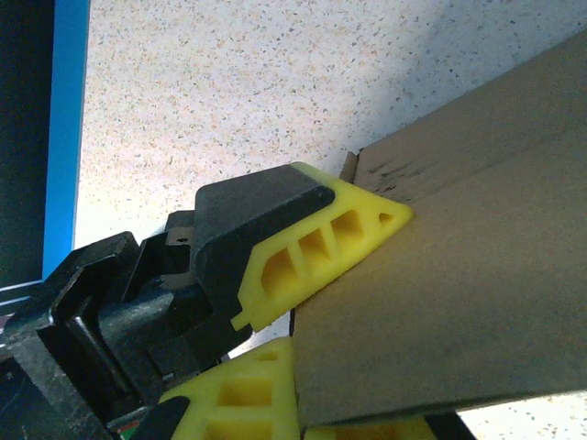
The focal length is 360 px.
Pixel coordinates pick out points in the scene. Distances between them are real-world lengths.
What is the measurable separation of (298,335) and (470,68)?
220 mm

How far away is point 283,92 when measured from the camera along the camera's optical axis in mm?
282

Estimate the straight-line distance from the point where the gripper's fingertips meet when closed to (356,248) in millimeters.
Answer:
32

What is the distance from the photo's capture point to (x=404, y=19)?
241 mm

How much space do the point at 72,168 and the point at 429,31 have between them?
393 mm

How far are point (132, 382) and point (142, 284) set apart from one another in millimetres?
21

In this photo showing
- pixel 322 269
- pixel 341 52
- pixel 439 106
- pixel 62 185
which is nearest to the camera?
pixel 322 269

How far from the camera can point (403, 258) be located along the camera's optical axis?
90mm

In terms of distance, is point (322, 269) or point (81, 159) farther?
point (81, 159)

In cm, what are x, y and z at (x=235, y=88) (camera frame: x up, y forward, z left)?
(11.4, 30.1, 5.0)

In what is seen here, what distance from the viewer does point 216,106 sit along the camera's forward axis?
310 millimetres

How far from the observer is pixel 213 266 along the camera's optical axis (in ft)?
0.236

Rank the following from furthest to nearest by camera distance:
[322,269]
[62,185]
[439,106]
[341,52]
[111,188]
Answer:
[62,185]
[111,188]
[341,52]
[439,106]
[322,269]

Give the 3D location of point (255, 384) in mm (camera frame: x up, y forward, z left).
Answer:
(-32, 71, 8)

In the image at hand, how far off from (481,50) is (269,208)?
0.708ft

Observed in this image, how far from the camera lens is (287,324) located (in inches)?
11.74

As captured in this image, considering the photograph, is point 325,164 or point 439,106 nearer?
point 439,106

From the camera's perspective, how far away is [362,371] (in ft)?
0.210

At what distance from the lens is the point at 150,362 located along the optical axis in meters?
0.073

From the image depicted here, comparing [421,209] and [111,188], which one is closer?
[421,209]

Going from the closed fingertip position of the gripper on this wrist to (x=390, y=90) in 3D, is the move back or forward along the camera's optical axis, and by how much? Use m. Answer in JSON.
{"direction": "forward", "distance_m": 0.155}

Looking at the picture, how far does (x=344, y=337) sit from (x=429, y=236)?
0.122 ft

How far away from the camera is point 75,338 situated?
0.237ft

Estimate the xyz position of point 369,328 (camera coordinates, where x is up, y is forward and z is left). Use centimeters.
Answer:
(-2.2, 7.4, -1.5)

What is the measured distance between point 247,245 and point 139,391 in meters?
0.038

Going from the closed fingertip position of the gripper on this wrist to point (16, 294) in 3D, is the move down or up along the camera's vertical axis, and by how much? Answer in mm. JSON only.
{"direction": "down", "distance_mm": 52}

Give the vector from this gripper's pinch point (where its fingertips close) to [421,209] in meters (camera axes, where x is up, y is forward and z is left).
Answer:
(0.039, 0.018, -0.038)
